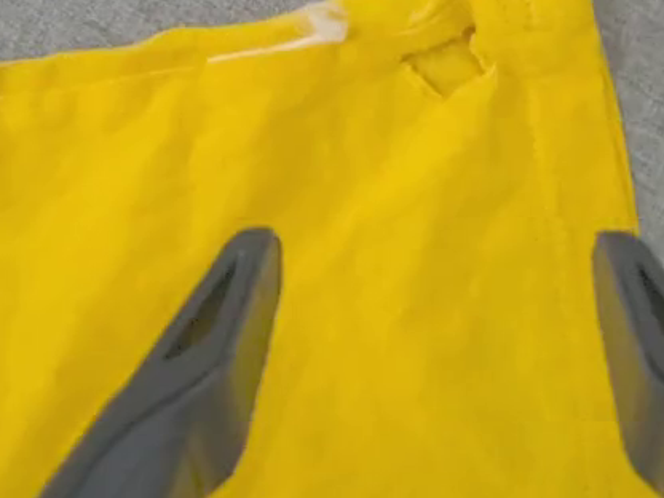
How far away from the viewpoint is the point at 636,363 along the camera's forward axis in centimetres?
9.1

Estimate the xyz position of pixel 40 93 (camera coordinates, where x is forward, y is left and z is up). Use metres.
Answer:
(0.185, 0.066, 0.036)

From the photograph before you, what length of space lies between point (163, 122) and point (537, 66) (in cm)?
8.4

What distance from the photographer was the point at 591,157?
0.168m

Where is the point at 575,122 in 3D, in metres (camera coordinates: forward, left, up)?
(0.168, -0.054, 0.028)

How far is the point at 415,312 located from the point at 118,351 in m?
0.064

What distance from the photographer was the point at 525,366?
6.61 inches

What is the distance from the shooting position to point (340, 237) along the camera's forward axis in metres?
0.173

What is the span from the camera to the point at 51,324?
7.08 inches

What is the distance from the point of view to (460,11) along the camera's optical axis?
16.8 centimetres

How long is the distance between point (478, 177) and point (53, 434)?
4.12 inches

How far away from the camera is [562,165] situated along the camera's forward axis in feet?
0.553

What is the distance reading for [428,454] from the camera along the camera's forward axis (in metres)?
0.170

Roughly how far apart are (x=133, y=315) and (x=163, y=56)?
0.057 m

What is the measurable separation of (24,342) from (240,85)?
0.234 ft

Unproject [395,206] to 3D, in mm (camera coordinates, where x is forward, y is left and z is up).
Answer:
(171, -14, 9)

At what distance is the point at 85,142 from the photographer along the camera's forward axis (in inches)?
7.20

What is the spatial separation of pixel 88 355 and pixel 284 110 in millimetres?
66
